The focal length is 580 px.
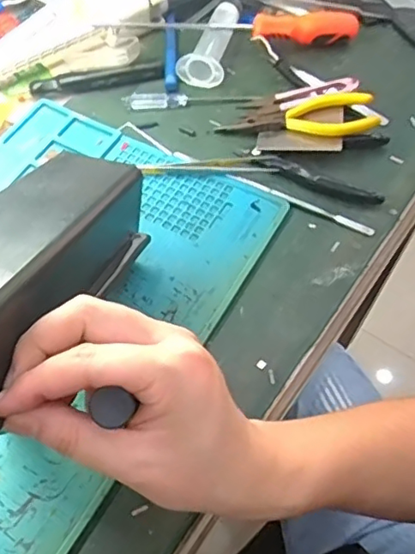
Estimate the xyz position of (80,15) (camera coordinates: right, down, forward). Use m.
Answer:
(-0.131, -0.265, 0.586)

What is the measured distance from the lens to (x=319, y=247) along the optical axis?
17.64 inches

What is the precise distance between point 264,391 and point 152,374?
15.5 cm

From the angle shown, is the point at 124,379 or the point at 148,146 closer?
the point at 124,379

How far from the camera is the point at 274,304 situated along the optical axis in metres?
0.418

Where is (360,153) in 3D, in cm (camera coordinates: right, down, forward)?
(12.2, -10.0, 49.3)

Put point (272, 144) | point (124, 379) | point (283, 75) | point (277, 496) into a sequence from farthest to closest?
point (283, 75), point (272, 144), point (277, 496), point (124, 379)

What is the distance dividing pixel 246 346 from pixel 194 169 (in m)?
0.166

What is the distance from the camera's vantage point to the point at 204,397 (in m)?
0.245

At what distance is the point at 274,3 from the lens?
0.611m

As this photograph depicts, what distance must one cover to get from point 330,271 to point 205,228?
9.9cm

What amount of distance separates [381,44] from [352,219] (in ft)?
0.755

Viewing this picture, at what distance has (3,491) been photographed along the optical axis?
0.332 m

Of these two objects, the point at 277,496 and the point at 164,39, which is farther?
the point at 164,39

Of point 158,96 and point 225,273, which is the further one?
point 158,96

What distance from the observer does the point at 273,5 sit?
61.4 centimetres

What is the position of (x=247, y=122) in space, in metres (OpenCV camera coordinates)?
(0.032, -0.133, 0.513)

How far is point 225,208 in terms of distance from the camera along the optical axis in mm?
462

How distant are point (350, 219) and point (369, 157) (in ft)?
0.237

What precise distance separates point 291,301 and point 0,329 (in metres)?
0.223

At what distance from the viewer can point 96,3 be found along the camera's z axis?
577mm

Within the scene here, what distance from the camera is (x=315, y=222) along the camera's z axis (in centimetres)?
46.0

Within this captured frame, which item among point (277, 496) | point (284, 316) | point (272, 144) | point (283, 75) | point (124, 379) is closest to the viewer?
point (124, 379)
